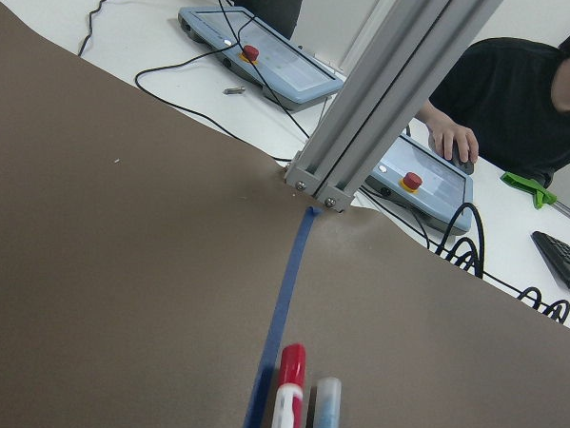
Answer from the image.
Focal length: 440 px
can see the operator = yes
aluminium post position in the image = (x=378, y=115)
